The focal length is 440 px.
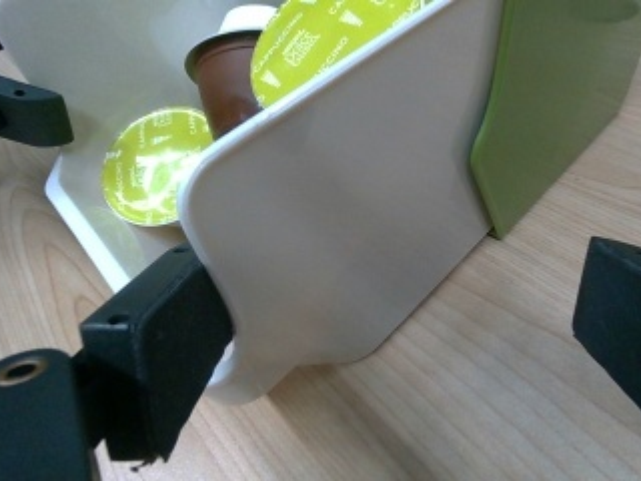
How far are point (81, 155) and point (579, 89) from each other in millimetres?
202

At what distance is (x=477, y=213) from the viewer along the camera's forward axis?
16.2 cm

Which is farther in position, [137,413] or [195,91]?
[195,91]

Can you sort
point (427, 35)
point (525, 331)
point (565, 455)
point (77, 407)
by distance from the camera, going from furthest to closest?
1. point (525, 331)
2. point (565, 455)
3. point (427, 35)
4. point (77, 407)

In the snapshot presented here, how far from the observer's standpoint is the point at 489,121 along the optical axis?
0.399 feet

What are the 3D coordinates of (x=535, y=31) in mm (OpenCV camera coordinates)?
(60, -58, 115)

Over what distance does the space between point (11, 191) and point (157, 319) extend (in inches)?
10.91

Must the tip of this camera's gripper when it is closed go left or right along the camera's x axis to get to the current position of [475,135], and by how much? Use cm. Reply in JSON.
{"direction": "right", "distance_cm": 2.8}

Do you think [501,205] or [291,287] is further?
[501,205]

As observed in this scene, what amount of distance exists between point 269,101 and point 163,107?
92 mm

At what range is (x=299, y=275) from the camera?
0.092 m

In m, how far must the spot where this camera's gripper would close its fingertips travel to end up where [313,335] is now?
0.032

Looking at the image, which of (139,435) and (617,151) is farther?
(617,151)

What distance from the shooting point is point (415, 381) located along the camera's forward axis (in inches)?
6.05

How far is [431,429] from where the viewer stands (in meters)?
0.142

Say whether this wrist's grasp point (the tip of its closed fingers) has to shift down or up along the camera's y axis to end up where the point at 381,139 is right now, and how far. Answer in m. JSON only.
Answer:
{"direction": "up", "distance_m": 0.030}

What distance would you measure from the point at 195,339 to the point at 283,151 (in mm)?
36

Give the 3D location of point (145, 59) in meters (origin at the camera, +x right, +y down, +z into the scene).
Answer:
(-0.072, -0.075, 0.185)

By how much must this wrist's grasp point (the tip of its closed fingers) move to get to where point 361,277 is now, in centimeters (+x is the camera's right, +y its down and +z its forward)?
(-0.7, 0.5, 1.8)

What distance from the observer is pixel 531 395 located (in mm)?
142

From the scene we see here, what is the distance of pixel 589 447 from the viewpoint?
12.8 cm

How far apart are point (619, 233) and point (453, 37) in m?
0.133

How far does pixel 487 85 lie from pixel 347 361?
102 mm

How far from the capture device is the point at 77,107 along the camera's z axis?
179 mm

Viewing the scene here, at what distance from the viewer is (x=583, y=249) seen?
6.85 inches

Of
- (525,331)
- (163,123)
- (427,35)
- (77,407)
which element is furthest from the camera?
(163,123)

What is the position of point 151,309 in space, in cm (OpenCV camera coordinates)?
(-2.5, 1.0, 6.6)
